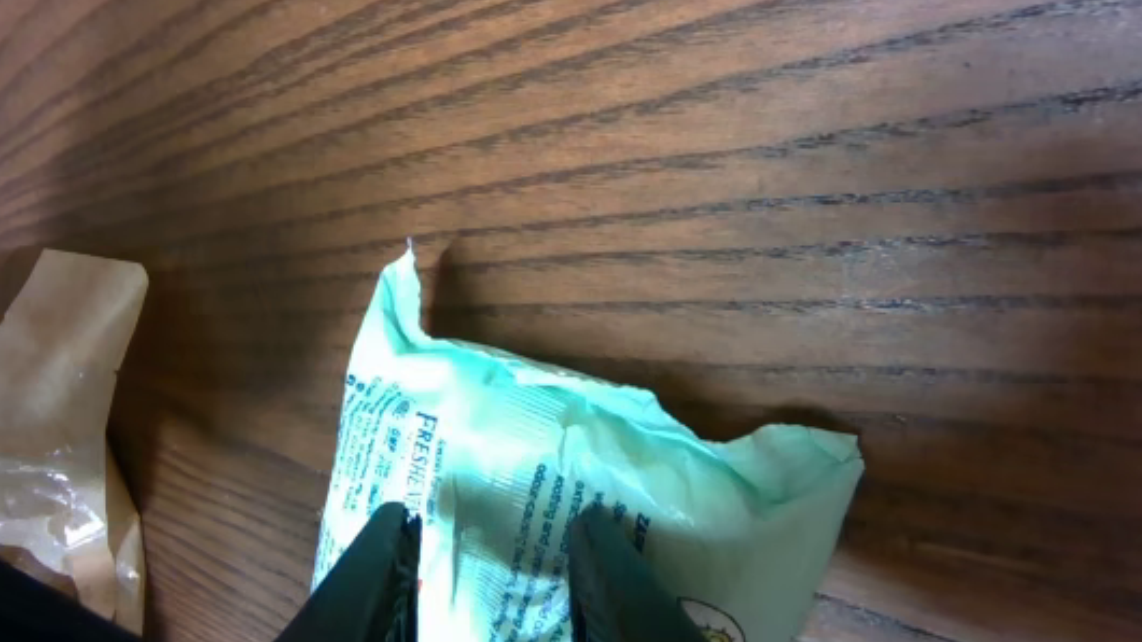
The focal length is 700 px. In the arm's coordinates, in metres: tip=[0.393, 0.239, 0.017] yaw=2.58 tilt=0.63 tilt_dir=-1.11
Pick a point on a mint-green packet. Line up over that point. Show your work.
Mint-green packet: pixel (490, 438)
Spot straight below the gripper: (530, 529)
Error right in the picture ~ -0.008 m
Error up in the picture ~ 0.011 m
Picture right, in the arm's axes = (cos(yaw), sin(yaw)) = (cos(2.58), sin(2.58)) = (-0.846, 0.533)
Picture up, in the arm's axes = (-sin(yaw), cos(yaw)) = (-0.533, -0.846)
Move = error right * picture right + error up * picture up = -0.008 * (-0.846, 0.533) + 0.011 * (-0.533, -0.846) = (0.001, -0.014) m
New position = tip + move = (0.393, 0.239) + (0.001, -0.014) = (0.394, 0.225) m
Distance to move = sqrt(0.001**2 + (-0.014)**2) = 0.014 m
Lined up before the move (within 0.02 m)? 0.014 < 0.02, so yes
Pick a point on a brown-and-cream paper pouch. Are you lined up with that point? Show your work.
Brown-and-cream paper pouch: pixel (11, 352)
Spot straight below the gripper: (530, 529)
Error right in the picture ~ -0.158 m
Error up in the picture ~ 0.006 m
Picture right, in the arm's axes = (cos(yaw), sin(yaw)) = (cos(2.58), sin(2.58)) = (-0.846, 0.533)
Picture up, in the arm's axes = (-sin(yaw), cos(yaw)) = (-0.533, -0.846)
Move = error right * picture right + error up * picture up = -0.158 * (-0.846, 0.533) + 0.006 * (-0.533, -0.846) = (0.130, -0.089) m
New position = tip + move = (0.393, 0.239) + (0.130, -0.089) = (0.523, 0.150) m
Distance to move = sqrt(0.130**2 + (-0.089)**2) = 0.158 m
Lined up (within 0.02 m)? 0.158 >= 0.02, so no
